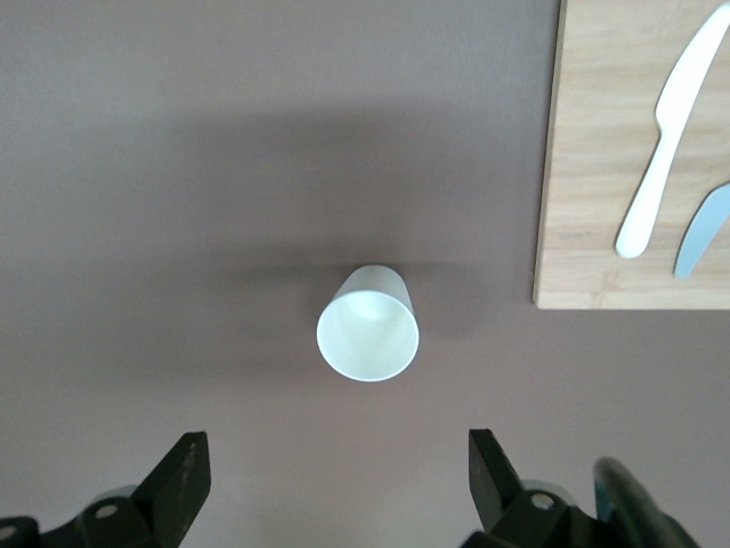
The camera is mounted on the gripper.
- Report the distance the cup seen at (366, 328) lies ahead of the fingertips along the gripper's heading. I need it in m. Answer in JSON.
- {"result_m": 0.230}
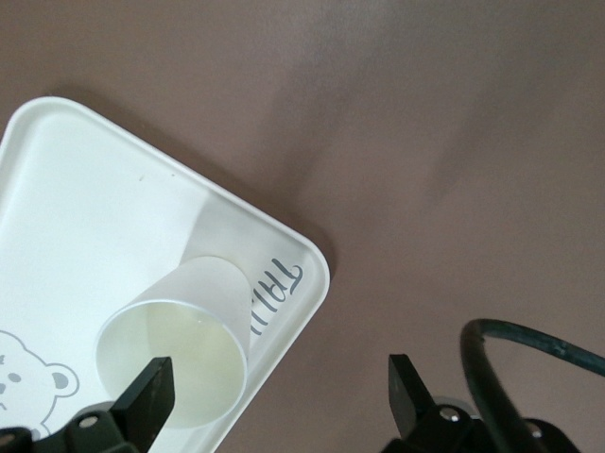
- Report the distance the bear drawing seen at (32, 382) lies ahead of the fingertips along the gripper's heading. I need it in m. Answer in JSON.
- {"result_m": 0.114}
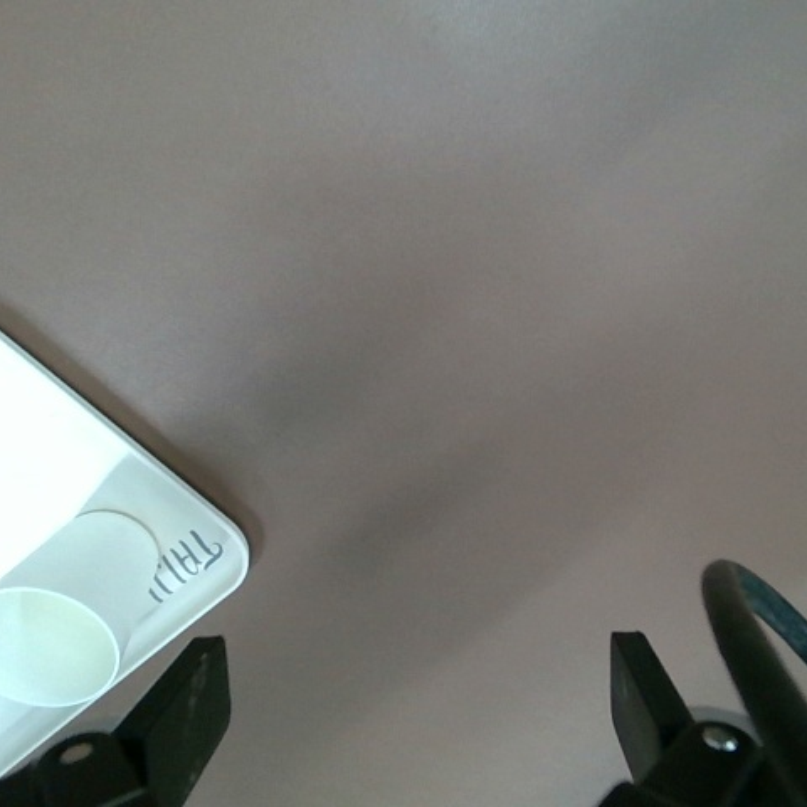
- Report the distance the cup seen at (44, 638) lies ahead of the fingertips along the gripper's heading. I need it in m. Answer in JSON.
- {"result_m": 0.181}
